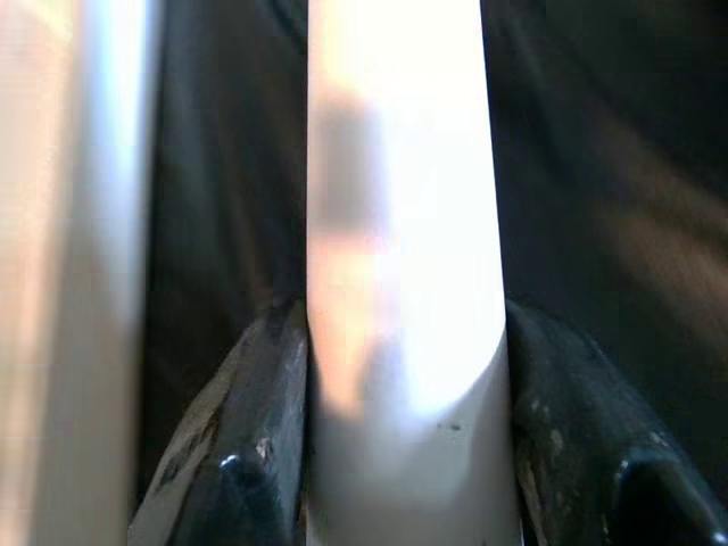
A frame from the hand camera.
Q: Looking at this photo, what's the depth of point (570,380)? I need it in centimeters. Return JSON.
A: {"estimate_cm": 6.6}
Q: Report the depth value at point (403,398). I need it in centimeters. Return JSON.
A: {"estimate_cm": 7.3}
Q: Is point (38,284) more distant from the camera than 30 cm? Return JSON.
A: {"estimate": false}
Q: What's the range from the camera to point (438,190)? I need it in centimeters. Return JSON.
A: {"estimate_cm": 8.1}
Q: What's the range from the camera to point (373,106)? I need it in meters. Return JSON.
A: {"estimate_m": 0.085}
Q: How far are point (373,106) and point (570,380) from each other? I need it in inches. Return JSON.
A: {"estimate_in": 2.2}
